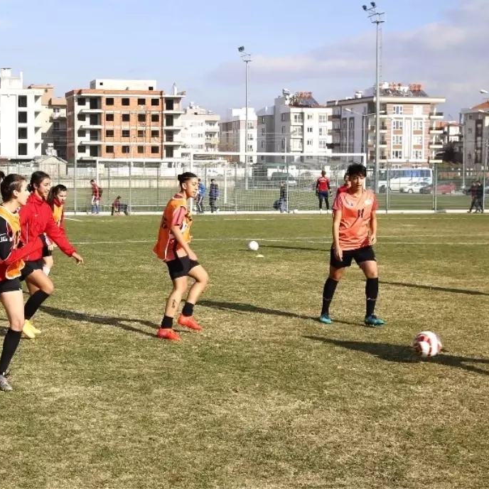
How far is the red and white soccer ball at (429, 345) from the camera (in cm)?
853.9
